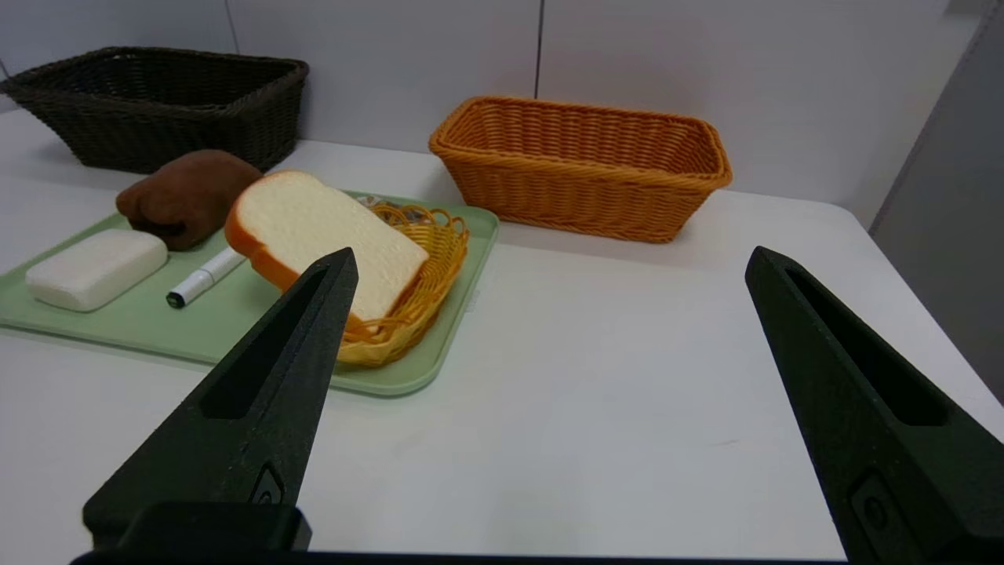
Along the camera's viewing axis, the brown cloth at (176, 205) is 44 cm out.
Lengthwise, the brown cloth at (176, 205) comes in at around 12 cm.
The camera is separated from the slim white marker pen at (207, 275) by 43 cm.
